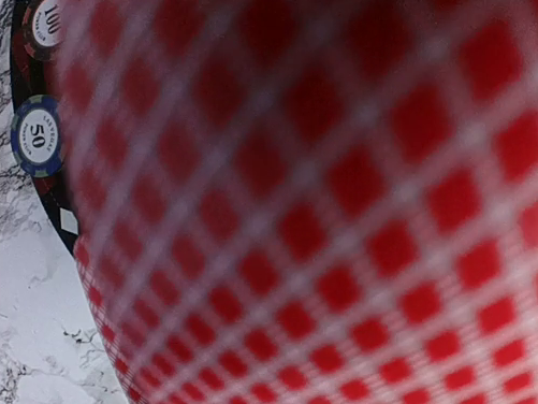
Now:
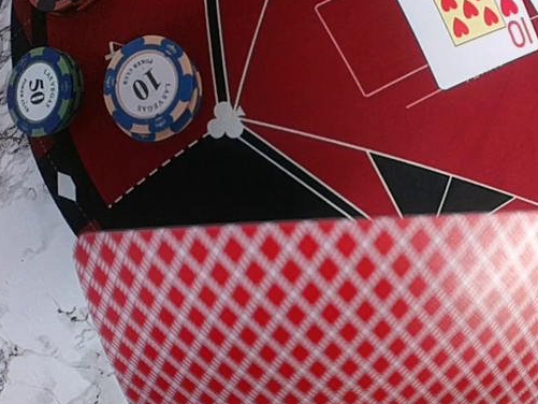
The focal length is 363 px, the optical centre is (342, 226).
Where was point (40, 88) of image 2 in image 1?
[40, 133]
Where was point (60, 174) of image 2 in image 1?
[63, 210]
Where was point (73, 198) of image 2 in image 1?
[75, 232]
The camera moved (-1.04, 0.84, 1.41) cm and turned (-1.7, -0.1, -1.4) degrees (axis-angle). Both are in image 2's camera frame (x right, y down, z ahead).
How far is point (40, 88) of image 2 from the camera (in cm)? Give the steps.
Match in image 1: (40, 133)
Lens distortion: too large to triangulate
Depth by eye: about 11.2 cm
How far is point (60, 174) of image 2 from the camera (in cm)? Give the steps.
Match in image 1: (63, 210)
Lens distortion: too large to triangulate
Depth by eye: about 13.8 cm
